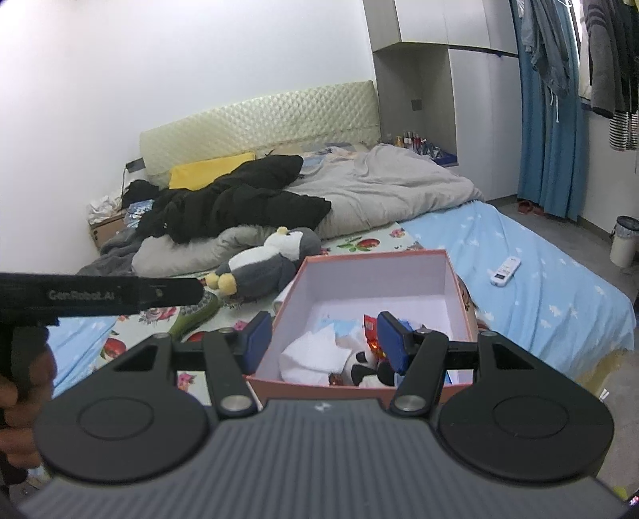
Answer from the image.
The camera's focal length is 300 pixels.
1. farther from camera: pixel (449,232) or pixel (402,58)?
Pixel (402,58)
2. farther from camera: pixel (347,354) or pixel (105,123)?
Pixel (105,123)
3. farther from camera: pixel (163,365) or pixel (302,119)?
Pixel (302,119)
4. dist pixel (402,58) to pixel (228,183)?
1.761 m
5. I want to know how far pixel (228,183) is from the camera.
1.083 m
